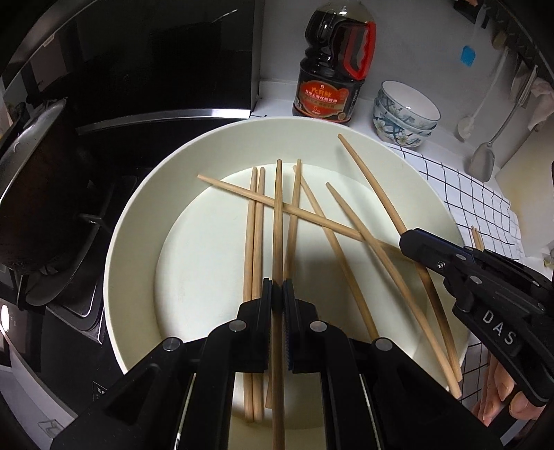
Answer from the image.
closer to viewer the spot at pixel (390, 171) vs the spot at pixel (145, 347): spot at pixel (145, 347)
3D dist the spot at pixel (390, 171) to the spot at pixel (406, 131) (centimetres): 14
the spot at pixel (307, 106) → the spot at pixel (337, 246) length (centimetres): 22
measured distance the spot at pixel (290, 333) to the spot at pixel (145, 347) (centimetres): 11
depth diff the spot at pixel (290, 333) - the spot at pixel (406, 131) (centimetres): -18
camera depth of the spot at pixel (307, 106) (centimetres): 28
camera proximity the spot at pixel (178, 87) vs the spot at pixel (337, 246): spot at pixel (337, 246)
